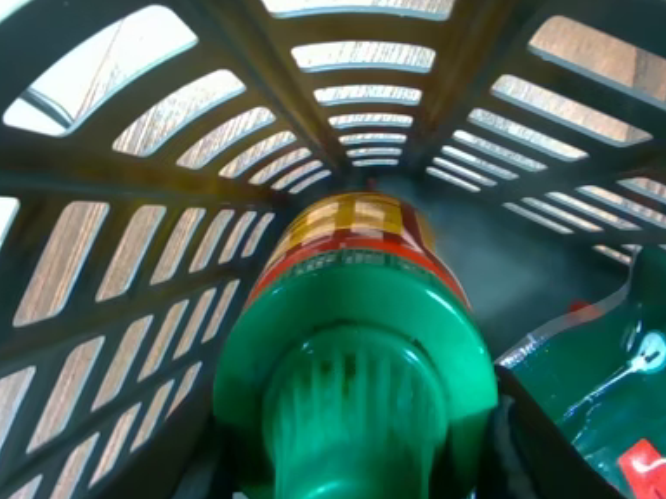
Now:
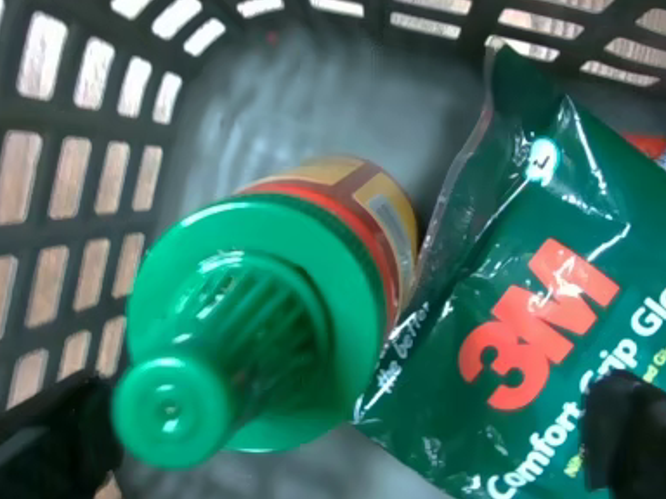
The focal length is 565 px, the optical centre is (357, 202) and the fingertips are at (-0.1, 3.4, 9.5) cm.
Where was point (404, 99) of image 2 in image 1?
[492, 265]
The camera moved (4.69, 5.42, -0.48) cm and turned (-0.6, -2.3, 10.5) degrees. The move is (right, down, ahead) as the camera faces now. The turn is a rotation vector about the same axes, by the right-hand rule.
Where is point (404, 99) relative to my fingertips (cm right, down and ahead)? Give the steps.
In image 1: (492, 265)
Lens distortion: small
With the camera's turn undone = (492, 265) rotated by (0.6, 2.3, -10.5) degrees = (525, 232)
Disparity in y = 232 − 99 = 133 px
Pixels from centre = 232 − 202 = 30 px
Depth = (focal length × move down − pixels from centre × move ahead) / disparity = (565 × 5.42 − 30 × (-0.48)) / 133 = (3062.3 − (-14.4)) / 133 = 3076.7 / 133 = 23.1 cm
Right of the camera = (x − centre x) × depth / focal length = (404 − 357) × 23.1 / 565 = 1.9 cm
Down from the camera = (y − centre y) × depth / focal length = (99 − 202) × 23.1 / 565 = -4.2 cm
From the fingertips = (right, down, depth) − fingertips = (1.9, -4.2, 23.1) − (-0.1, 3.4, 9.5) = (2.0, -7.6, 13.6) cm
Would closing now pinch that exact spot? no
